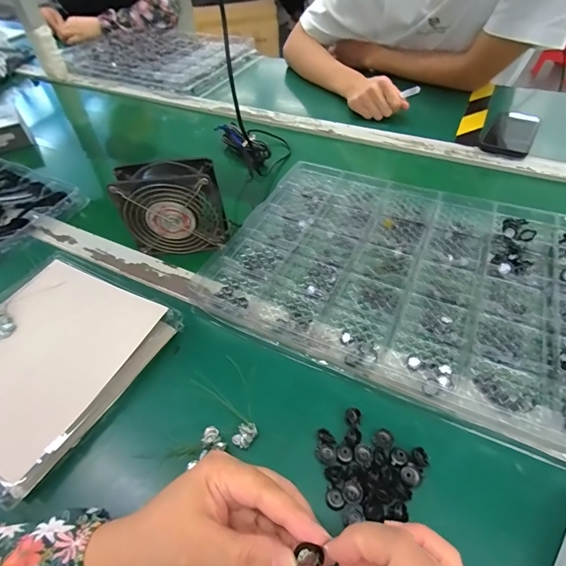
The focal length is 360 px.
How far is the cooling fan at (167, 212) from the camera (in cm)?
46.0
